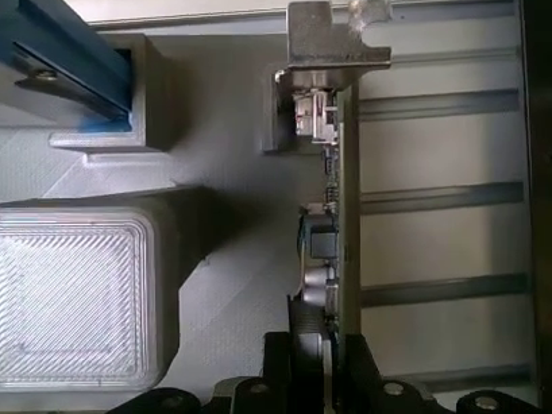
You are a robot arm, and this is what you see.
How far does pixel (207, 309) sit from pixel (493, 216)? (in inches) 5.0
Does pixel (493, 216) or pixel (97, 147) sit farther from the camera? pixel (493, 216)
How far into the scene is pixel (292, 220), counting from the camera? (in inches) 8.6
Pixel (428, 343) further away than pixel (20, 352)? Yes.
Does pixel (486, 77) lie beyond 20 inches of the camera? No.
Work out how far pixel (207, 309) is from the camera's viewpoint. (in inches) 8.6
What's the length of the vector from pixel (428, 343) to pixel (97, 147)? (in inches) 6.1
